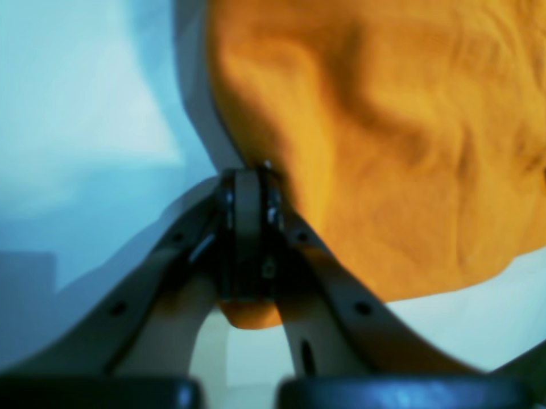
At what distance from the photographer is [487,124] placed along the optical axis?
0.170m

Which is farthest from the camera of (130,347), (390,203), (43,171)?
(390,203)

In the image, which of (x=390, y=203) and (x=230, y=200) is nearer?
(x=230, y=200)

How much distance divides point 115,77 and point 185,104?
24 millimetres

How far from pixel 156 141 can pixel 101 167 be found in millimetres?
20

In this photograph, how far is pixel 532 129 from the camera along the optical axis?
0.582 ft

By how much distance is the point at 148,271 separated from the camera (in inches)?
2.74

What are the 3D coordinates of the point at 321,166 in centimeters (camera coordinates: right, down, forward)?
(1.9, -1.5, 12.6)

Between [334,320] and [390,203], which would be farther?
[390,203]

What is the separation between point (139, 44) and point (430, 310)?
0.198 meters

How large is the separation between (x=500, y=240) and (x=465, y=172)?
46 millimetres

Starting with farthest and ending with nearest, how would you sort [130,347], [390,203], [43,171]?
1. [390,203]
2. [43,171]
3. [130,347]

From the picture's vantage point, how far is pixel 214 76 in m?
0.107

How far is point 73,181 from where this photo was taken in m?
0.093

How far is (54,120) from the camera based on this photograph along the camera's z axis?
3.48 inches

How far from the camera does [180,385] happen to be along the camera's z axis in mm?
40

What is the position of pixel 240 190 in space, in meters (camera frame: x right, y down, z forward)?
(-0.010, -0.005, 0.096)

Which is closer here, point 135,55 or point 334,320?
point 334,320

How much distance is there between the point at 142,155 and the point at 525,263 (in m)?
0.240

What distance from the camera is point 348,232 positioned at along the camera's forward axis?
0.457 ft

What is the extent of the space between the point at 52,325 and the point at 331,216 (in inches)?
4.45

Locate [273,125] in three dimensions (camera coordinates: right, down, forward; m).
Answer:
(0.000, -0.027, 0.108)

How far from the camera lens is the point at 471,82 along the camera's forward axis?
161mm
